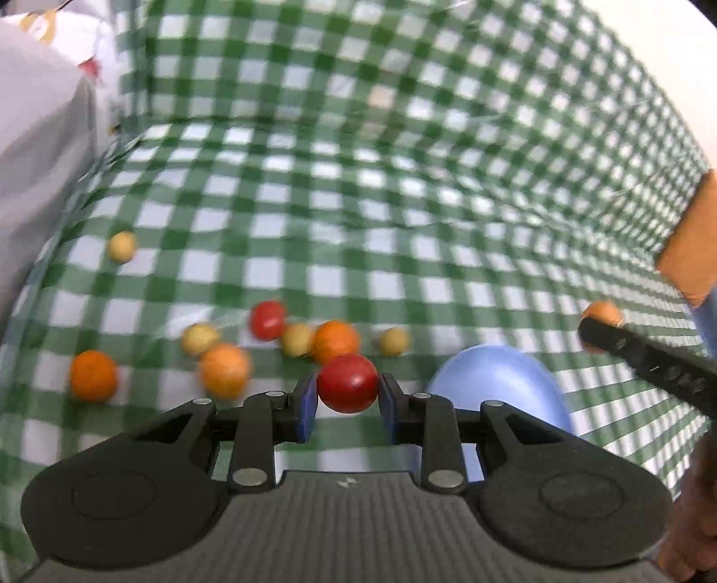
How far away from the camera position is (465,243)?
426 mm

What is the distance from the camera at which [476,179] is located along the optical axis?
0.530 metres

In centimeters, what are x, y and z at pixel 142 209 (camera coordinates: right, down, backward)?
(-21.7, -9.4, -29.0)

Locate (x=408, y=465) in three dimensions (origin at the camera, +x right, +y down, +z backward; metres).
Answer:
(0.047, 0.135, -0.244)

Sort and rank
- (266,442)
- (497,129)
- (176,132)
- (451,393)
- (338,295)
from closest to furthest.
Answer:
1. (266,442)
2. (451,393)
3. (338,295)
4. (176,132)
5. (497,129)

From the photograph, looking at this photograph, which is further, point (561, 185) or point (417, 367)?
point (561, 185)

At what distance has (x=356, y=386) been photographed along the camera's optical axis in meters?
0.135

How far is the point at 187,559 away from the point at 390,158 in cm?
51.5

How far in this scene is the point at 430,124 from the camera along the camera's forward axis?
0.451 m

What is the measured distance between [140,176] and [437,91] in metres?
0.423

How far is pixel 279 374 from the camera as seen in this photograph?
263 millimetres

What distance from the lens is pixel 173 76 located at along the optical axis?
32.6 centimetres

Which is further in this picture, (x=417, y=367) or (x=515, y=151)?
(x=515, y=151)

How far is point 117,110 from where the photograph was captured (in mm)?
295

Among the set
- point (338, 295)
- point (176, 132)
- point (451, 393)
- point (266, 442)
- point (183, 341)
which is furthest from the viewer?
point (176, 132)

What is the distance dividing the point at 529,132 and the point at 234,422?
60.9 centimetres

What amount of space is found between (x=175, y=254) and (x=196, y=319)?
7.3cm

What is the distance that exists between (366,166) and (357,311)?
0.763ft

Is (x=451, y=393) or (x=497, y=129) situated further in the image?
(x=497, y=129)

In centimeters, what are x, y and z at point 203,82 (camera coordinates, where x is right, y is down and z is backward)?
(-19.7, -29.1, -34.7)

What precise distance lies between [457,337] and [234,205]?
0.277 metres

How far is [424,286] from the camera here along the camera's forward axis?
360mm

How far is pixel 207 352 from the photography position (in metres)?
0.221
